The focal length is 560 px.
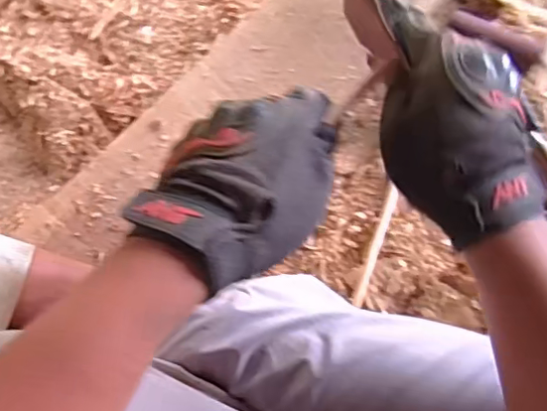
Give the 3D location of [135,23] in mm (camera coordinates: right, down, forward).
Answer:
(-153, -194, 646)

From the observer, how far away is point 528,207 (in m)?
0.336

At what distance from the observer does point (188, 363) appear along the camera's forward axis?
425 millimetres

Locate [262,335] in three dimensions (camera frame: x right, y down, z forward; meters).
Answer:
(-0.009, 0.106, 0.436)

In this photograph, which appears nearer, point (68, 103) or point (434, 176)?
point (434, 176)

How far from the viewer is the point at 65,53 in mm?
626

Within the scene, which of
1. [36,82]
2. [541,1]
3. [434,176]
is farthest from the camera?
[541,1]

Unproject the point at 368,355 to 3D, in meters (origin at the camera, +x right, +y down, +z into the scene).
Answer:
(0.073, 0.117, 0.418)

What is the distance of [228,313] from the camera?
447mm

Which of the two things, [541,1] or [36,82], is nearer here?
[36,82]

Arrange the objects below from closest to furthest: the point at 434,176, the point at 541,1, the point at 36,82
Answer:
1. the point at 434,176
2. the point at 36,82
3. the point at 541,1

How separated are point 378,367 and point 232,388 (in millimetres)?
116

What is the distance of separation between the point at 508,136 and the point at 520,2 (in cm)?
39.5

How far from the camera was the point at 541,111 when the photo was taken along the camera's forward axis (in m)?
0.649

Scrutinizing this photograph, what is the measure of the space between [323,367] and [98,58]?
1.397 ft

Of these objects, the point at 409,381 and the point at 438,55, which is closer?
the point at 438,55

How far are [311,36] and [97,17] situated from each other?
235 mm

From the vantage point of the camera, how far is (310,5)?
59.7 centimetres

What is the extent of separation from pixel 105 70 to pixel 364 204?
31.6 cm

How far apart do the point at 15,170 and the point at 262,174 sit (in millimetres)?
409

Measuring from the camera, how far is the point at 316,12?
0.596 m

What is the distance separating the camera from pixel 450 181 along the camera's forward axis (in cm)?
33.9

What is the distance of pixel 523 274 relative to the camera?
327 millimetres
